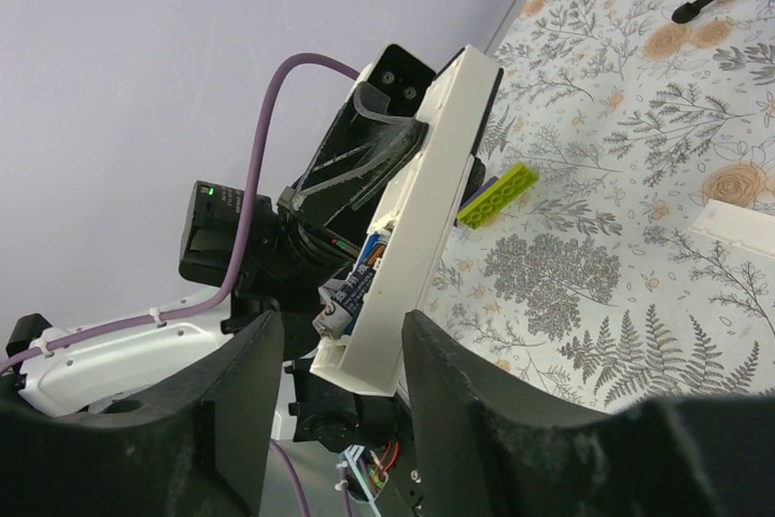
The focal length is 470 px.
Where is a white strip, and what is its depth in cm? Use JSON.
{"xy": [747, 228], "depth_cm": 34.5}
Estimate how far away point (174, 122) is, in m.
0.627
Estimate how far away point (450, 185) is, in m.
0.178
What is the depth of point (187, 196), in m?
0.672
